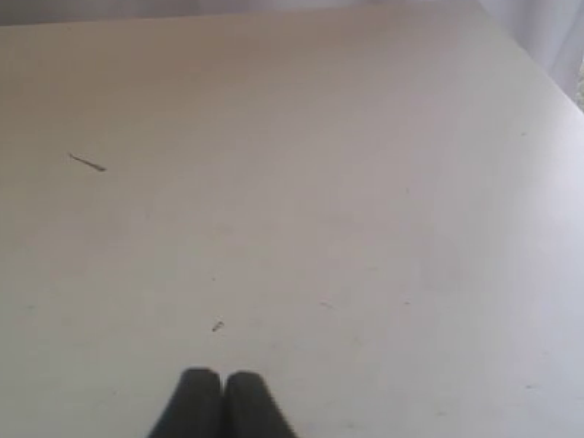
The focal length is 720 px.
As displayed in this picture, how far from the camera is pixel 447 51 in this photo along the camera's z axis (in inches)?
23.40

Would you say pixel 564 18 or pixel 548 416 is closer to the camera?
pixel 548 416

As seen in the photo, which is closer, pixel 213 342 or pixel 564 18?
pixel 213 342

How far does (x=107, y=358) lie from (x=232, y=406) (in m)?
0.236

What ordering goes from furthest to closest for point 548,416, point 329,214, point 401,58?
point 401,58
point 329,214
point 548,416

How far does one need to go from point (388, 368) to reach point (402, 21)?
0.412 metres

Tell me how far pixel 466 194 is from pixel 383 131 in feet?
0.284

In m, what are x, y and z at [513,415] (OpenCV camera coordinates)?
(0.088, 0.079, 0.300)

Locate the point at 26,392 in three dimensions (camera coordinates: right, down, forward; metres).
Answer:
(-0.117, 0.077, 0.309)

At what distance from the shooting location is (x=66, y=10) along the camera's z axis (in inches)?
27.64

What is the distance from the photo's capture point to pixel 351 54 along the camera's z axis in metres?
0.596

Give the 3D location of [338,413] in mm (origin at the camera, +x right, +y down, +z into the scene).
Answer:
(19, 81, 300)

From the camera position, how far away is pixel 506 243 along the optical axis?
391 mm

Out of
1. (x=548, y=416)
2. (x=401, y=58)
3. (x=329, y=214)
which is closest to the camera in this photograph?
(x=548, y=416)

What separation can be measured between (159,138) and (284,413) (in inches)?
9.89

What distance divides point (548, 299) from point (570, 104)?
209mm

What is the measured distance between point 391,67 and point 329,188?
0.581 feet

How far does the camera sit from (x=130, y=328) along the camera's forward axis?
1.120ft

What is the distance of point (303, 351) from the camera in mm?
329

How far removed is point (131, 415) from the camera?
0.980ft

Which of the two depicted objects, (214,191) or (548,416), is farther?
(214,191)

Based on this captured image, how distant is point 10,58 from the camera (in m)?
0.613

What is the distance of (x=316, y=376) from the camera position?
0.317m
